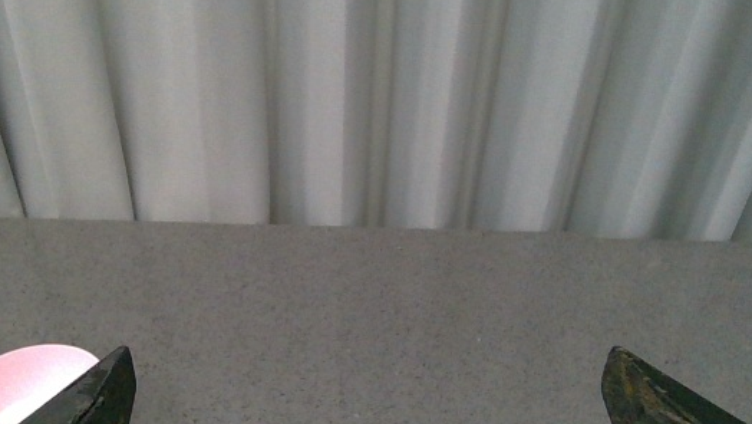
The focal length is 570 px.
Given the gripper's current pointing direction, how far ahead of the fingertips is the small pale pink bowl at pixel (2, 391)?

Approx. 246 millimeters.

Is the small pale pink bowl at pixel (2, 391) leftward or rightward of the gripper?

Confirmed: left.

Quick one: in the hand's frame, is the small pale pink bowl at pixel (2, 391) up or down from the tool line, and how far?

It's 262 millimeters down.

